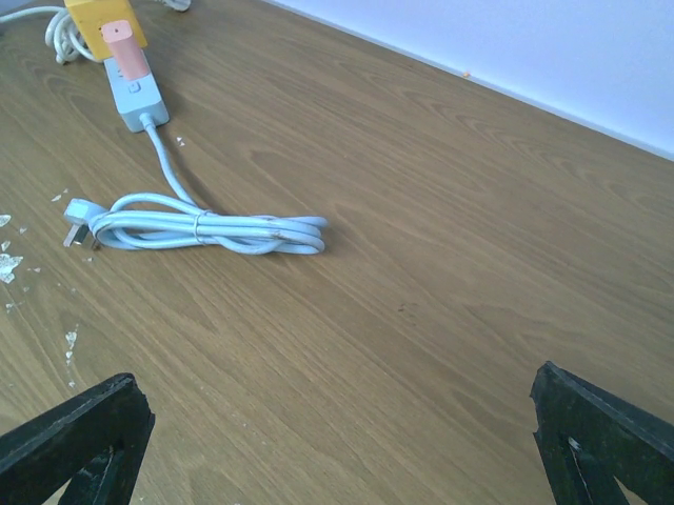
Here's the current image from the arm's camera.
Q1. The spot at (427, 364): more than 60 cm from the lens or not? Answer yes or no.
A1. no

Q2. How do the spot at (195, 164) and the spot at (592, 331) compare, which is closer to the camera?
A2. the spot at (592, 331)

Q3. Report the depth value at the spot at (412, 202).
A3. ~35.0 cm

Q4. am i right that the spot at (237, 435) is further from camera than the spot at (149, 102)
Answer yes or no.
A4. no

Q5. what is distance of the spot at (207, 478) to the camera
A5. ~23.7 cm

